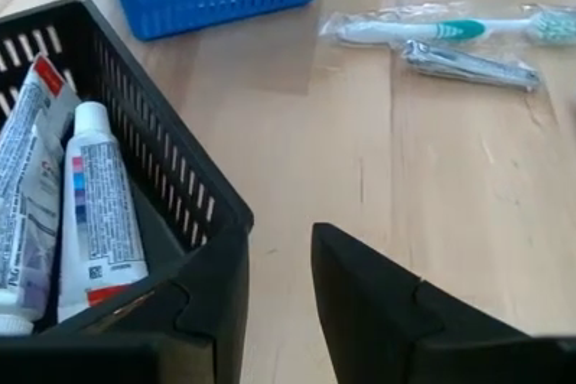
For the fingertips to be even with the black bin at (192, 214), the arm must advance 6.9 centimeters.
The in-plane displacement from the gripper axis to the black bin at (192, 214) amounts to 2.9 centimeters left and 2.5 centimeters down.
